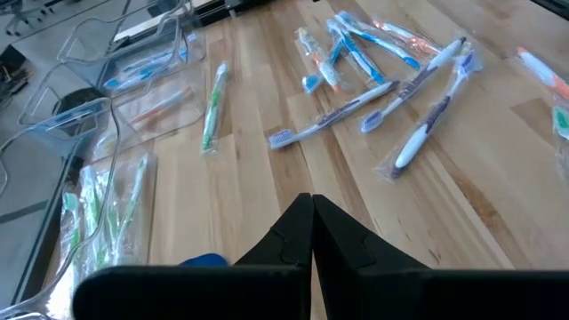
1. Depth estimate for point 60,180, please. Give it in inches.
approx. 17.3 in
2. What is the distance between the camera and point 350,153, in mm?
approx. 332 mm
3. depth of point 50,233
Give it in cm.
approx. 38.9 cm
